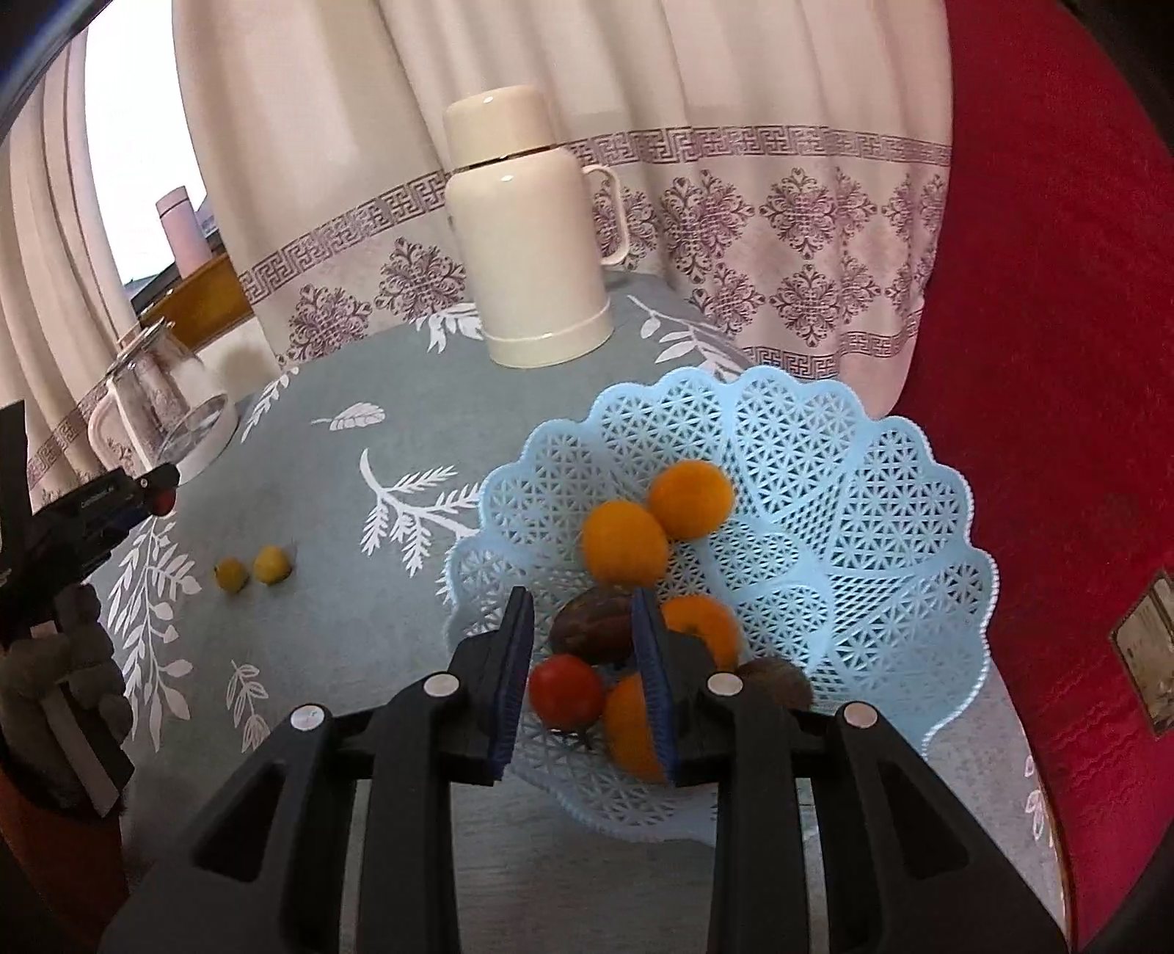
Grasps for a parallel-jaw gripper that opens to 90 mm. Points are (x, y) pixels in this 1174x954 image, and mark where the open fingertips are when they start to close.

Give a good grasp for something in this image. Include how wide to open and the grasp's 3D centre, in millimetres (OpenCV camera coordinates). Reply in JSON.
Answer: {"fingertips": [[218, 602], [252, 555]], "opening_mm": 47, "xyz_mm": [-260, 71, 258]}

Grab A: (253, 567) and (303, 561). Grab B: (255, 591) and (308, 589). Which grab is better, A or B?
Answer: A

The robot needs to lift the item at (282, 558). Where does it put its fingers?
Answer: [[254, 586], [297, 551]]

